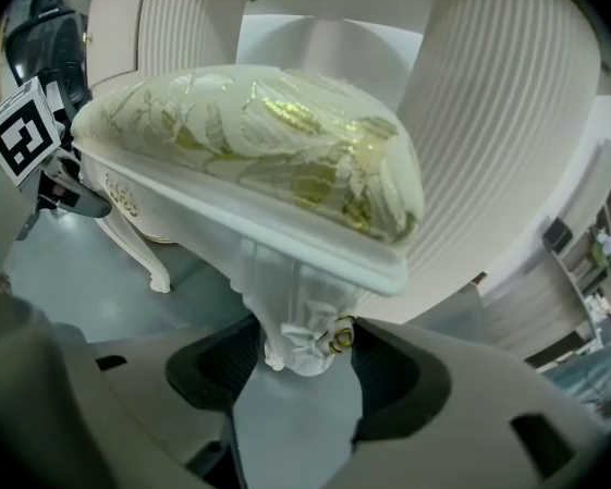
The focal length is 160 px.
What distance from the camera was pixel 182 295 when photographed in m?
0.337

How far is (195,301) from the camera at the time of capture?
341 millimetres

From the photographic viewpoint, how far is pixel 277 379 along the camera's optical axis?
28.4cm

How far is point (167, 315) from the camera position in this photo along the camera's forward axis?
301mm

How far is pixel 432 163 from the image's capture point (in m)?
0.176

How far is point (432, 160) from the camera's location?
0.574ft

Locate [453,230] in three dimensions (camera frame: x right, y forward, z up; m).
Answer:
(0.208, 0.187, 0.018)

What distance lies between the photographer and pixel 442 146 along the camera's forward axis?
0.519 feet

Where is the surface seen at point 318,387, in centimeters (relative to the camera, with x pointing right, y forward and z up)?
(2.9, 28.7, -30.0)

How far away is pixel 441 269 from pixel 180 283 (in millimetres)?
557

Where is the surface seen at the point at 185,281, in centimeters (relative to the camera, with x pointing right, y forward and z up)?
(-30.0, 35.7, -9.5)

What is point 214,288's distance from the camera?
1.210 feet

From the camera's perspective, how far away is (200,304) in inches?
13.40
